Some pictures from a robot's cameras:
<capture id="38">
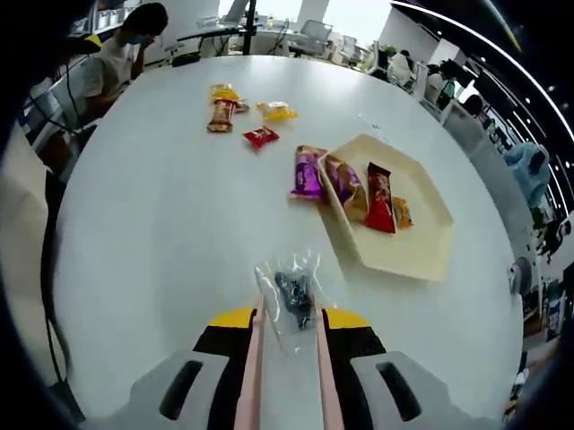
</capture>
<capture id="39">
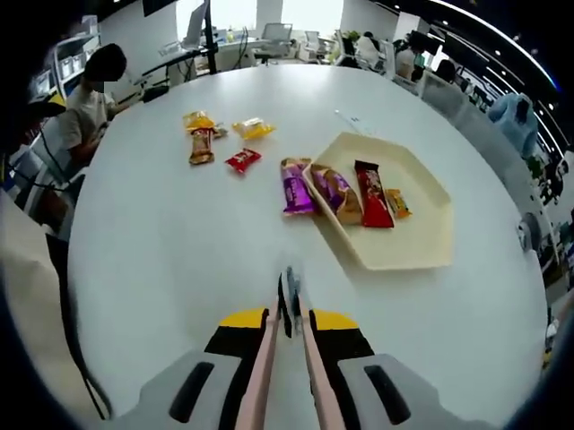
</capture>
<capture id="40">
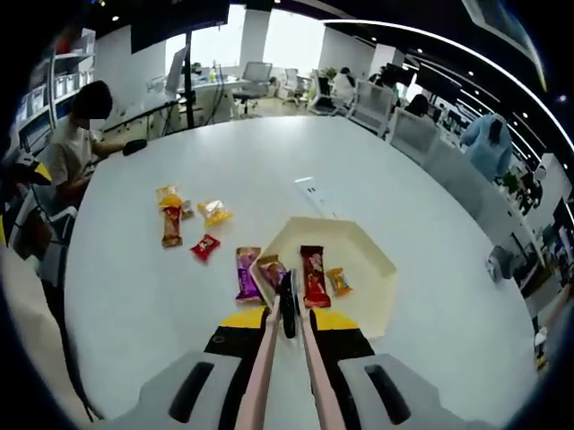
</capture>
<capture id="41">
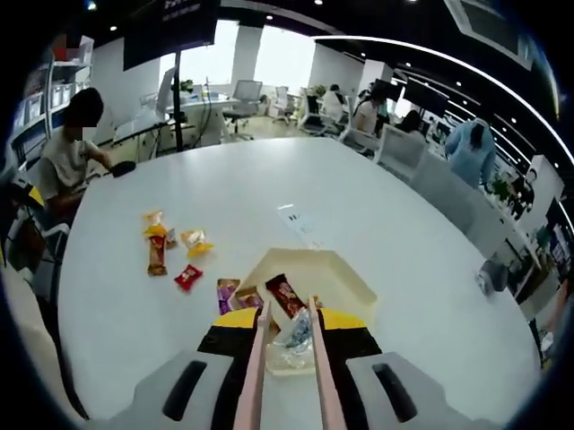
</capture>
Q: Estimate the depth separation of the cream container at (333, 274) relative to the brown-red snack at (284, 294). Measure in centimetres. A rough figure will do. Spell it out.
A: Five centimetres.
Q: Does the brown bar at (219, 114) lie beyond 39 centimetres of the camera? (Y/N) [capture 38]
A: N.
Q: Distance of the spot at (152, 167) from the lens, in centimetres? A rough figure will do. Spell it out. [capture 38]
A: Eighteen centimetres.
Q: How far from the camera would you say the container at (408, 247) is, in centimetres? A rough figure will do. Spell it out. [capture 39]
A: Eighteen centimetres.
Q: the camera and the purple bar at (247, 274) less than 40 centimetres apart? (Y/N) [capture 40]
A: Y.
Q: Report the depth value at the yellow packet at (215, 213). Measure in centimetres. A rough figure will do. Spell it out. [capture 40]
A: Twenty-nine centimetres.
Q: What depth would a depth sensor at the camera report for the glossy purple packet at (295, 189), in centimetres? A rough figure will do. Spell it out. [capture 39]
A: Twenty centimetres.
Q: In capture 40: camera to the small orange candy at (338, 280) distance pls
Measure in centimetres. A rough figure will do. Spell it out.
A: Twenty-six centimetres.
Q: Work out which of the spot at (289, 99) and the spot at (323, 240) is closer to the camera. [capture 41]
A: The spot at (323, 240).
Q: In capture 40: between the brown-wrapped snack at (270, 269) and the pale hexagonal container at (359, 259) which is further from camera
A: The pale hexagonal container.
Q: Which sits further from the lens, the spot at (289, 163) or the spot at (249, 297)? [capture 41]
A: The spot at (289, 163).
